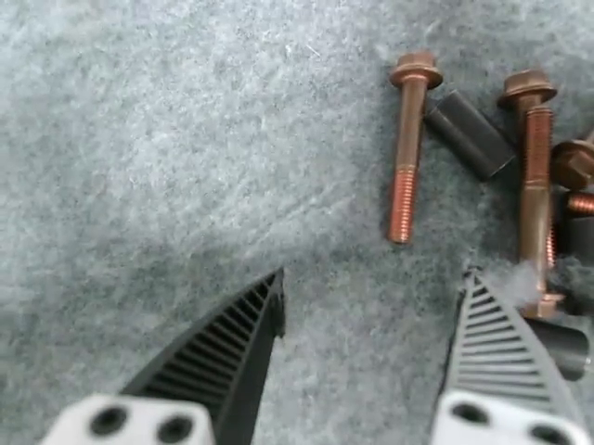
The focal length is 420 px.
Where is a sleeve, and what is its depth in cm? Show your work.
Position in the image: (469, 134)
Edges: (451, 148), (483, 116)
Span in the image = sqrt((483 - 451)^2 + (148 - 116)^2) = 45 px
Real span ≈ 1.6 cm
Depth = focal length * real span / span in the image = 420 * 1.6 / 45 = 14.9 cm
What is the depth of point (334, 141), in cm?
17.2
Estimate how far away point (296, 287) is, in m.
0.163
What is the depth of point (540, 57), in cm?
17.0
